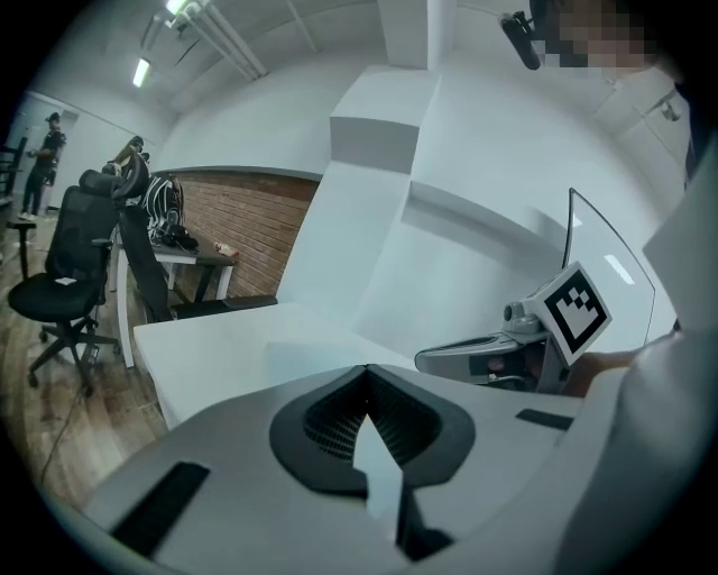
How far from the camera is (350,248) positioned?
2.313ft

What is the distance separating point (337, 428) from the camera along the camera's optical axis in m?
0.071

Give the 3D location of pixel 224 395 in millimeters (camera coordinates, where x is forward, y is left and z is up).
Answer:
(198, 218, -178)

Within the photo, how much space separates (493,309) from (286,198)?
4.563ft

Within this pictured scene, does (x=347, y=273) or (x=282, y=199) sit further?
(x=282, y=199)

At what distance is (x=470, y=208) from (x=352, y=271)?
614 millimetres

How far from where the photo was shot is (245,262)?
1.090 m

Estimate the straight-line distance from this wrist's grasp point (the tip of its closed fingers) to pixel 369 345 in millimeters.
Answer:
568

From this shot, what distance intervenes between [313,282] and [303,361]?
0.408 m

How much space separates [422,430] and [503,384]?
122 mm

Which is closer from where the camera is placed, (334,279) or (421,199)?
(334,279)

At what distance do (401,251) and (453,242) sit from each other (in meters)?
0.272

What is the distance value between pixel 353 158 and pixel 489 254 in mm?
813

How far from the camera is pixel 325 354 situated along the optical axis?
1.545 ft

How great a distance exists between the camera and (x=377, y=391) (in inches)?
3.43

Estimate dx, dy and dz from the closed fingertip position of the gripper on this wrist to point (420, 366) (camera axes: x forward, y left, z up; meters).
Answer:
(0.035, -0.047, -0.023)

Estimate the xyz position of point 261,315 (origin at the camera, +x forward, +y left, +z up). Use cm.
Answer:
(50.3, 32.5, -9.9)

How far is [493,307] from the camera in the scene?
73.1 cm

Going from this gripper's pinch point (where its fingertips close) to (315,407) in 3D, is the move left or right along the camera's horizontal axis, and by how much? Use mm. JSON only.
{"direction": "left", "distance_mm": 27}

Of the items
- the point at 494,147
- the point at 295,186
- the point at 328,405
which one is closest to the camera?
the point at 328,405

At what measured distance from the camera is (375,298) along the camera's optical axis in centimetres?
86.4

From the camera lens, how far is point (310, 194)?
969mm

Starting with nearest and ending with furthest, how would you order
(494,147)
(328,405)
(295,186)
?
(328,405) < (494,147) < (295,186)

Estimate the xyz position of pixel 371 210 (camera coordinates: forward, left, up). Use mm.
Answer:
(686, -43, 315)

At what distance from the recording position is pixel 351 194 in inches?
27.81

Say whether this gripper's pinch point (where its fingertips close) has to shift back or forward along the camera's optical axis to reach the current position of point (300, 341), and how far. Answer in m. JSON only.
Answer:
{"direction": "forward", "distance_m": 0.361}

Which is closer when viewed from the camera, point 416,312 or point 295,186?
point 416,312
